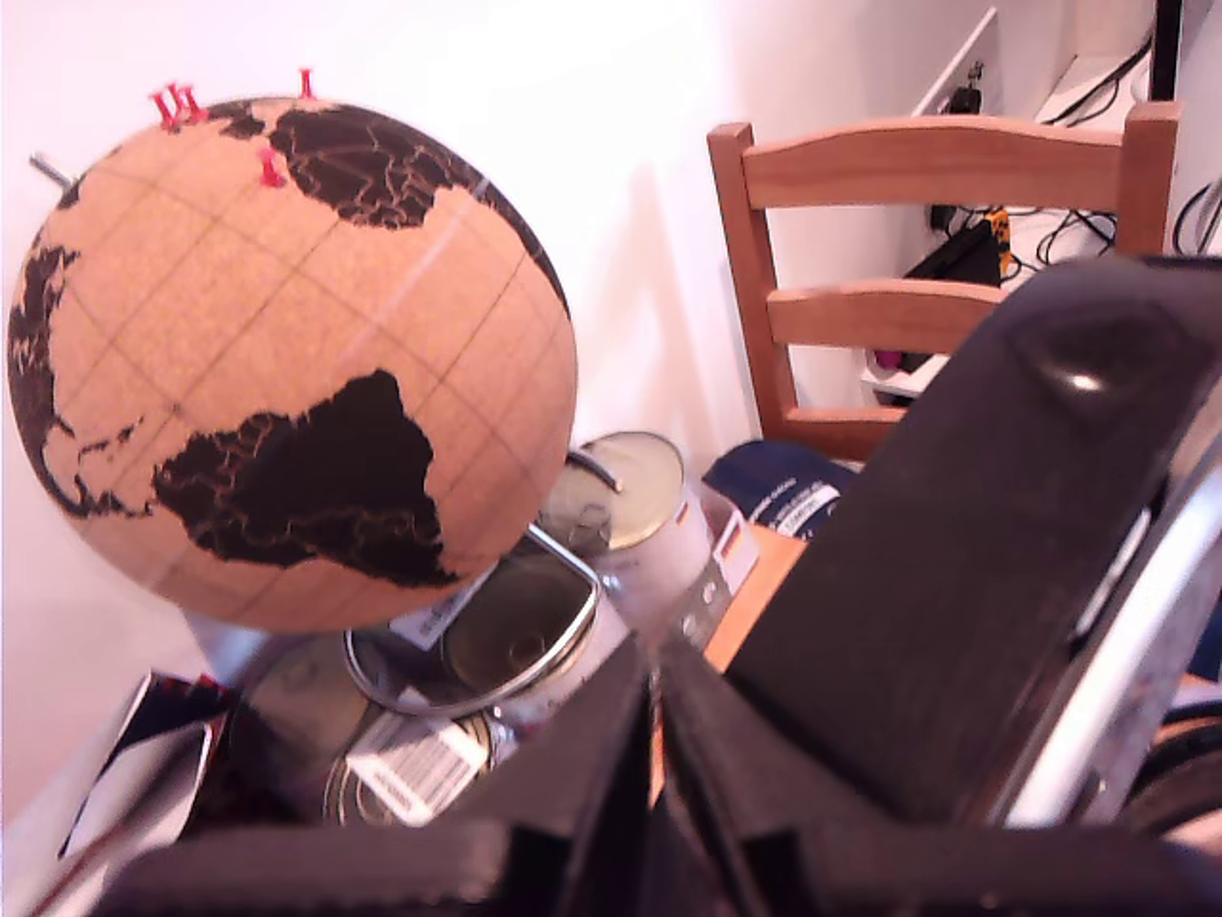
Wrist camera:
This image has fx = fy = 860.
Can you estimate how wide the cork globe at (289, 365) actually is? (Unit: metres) 0.221 m
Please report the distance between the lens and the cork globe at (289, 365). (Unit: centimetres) 30.3 cm
